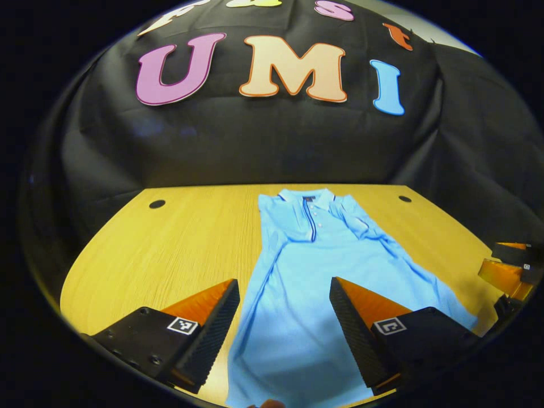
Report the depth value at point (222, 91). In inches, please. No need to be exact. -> about 17 in
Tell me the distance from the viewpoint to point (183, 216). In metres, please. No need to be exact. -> about 0.41 m
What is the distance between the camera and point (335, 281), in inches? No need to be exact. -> about 5 in
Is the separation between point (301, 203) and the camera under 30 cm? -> no
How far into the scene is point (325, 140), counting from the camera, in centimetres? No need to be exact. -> about 54 cm
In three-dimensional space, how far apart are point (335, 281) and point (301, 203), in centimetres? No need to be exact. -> about 33 cm
